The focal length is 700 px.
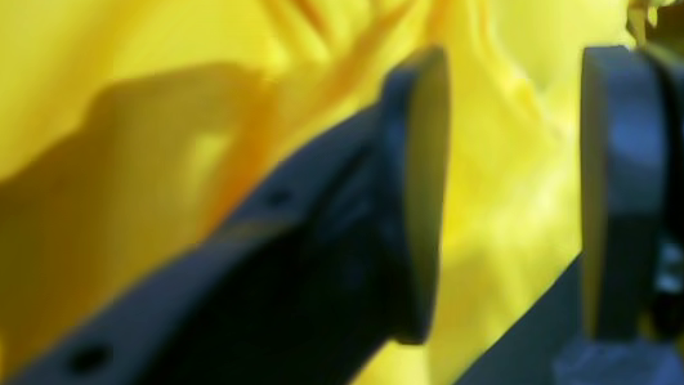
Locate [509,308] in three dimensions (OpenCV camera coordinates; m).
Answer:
(0.069, 0.048, 0.287)

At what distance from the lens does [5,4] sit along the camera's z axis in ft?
0.52

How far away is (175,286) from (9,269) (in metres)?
0.11

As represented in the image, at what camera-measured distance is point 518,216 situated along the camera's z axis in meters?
0.28

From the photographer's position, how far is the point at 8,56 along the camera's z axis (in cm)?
16.0

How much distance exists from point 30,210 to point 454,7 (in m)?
0.13

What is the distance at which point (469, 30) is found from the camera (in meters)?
0.24

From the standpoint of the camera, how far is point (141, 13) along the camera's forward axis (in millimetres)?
174

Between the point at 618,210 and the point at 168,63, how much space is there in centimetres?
12.5

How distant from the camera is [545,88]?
0.27 meters

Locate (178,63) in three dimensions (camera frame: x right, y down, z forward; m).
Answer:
(-0.036, -0.031, 0.179)

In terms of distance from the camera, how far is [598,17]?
0.28 m

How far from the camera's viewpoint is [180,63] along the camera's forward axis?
0.18m

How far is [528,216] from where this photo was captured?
0.935 ft

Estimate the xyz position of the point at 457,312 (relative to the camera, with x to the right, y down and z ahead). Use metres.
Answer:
(0.044, 0.045, 0.268)
